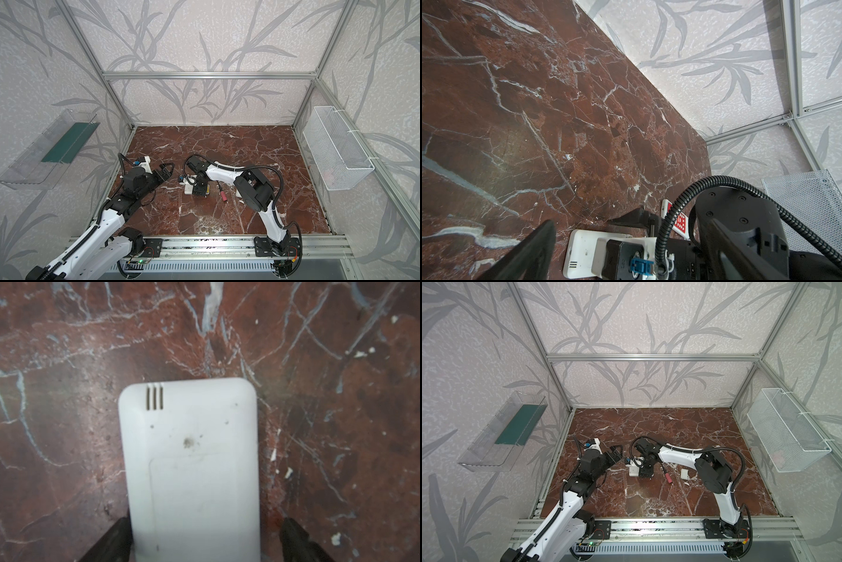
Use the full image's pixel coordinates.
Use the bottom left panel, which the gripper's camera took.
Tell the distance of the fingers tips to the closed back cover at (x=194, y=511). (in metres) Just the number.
0.019

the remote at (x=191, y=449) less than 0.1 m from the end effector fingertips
Yes

